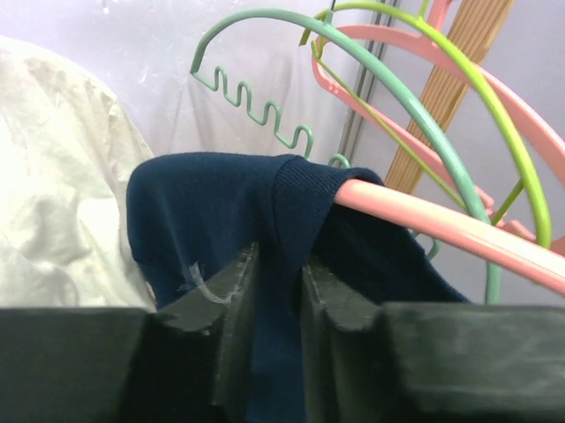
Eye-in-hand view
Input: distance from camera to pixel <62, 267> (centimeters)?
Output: 27.0 centimeters
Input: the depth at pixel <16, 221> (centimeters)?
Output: 21.8 centimeters
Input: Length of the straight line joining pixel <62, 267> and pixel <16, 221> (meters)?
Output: 0.064 meters
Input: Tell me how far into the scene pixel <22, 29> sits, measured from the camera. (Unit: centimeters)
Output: 32.5 centimeters
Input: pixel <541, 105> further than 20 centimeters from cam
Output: yes
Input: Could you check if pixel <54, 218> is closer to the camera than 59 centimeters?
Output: yes
